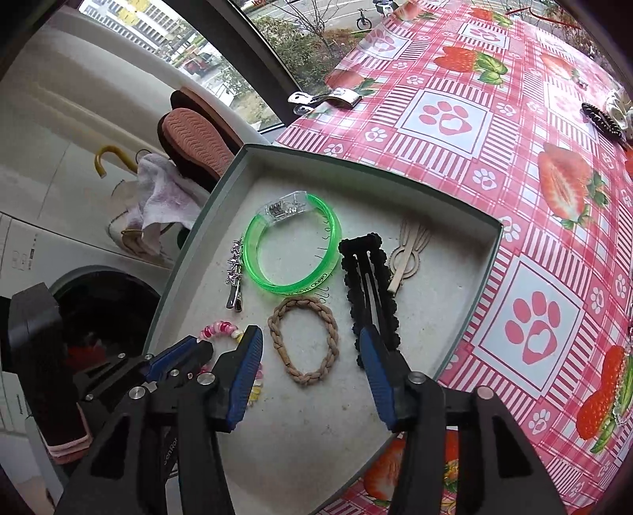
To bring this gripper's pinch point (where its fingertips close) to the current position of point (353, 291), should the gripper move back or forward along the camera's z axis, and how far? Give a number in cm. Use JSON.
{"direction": "forward", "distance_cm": 2.1}

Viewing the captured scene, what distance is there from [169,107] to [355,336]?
2.209 feet

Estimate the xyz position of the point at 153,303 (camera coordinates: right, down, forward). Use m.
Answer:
(-0.454, 0.094, 0.597)

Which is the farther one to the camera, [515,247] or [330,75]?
[330,75]

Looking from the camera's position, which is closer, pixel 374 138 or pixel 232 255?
pixel 374 138

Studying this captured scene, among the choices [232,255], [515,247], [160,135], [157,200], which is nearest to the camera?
[515,247]

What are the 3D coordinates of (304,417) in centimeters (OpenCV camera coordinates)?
(-0.4, 10.4, 15.0)

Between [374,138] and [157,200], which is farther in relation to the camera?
[157,200]

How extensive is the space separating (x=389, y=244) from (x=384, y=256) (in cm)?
1.4

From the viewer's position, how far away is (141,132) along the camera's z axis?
472 millimetres

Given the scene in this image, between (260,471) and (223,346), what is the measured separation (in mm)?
118

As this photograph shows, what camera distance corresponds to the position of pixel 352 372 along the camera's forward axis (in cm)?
14.6

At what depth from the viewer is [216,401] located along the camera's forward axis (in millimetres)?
69

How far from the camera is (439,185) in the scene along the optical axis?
0.496ft

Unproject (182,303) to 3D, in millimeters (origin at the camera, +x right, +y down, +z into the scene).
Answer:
(-126, 32, 218)

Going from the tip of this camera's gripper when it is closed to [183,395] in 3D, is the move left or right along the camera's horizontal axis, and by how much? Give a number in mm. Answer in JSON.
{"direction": "left", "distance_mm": 44}

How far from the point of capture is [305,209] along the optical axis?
18.7 cm

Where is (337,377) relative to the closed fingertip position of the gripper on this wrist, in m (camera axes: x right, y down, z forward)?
(0.017, 0.033, 0.019)

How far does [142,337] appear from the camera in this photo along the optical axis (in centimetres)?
60.1

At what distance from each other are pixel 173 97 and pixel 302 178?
0.460 meters

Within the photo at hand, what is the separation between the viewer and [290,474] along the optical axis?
14.3 centimetres

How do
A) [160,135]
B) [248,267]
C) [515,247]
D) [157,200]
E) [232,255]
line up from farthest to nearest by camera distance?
1. [157,200]
2. [160,135]
3. [232,255]
4. [248,267]
5. [515,247]

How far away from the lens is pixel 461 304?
12.7 centimetres

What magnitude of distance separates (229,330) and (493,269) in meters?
0.200

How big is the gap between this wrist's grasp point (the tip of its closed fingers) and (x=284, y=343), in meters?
0.047

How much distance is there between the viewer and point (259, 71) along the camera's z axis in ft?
1.524

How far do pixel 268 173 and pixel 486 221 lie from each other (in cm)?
18.6
